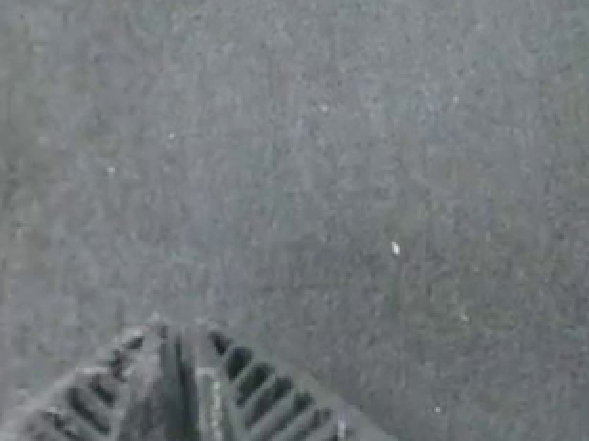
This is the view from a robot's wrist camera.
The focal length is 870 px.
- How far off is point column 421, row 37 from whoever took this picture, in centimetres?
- Roughly 15.4 cm.
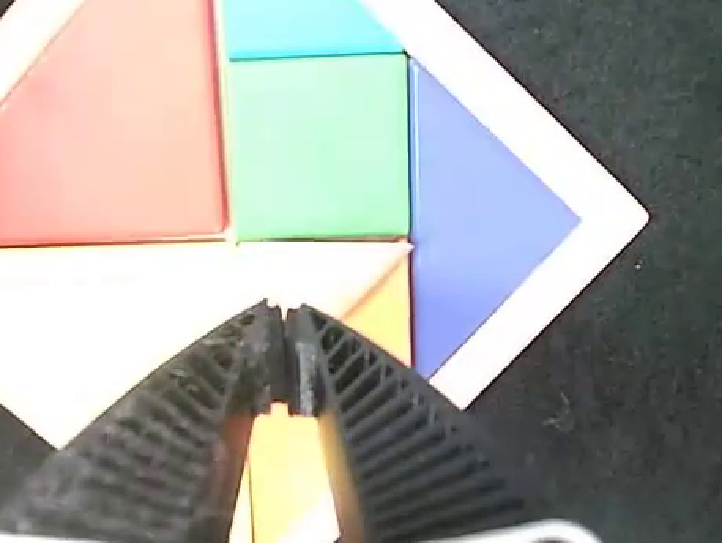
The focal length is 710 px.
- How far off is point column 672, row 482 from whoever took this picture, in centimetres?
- Roughly 17.2 cm.
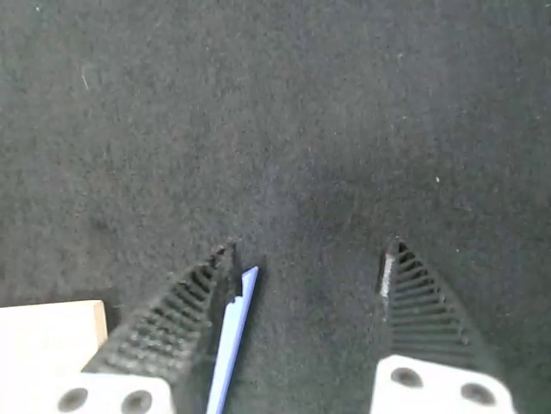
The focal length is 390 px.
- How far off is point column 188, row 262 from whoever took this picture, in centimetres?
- Roughly 15.9 cm.
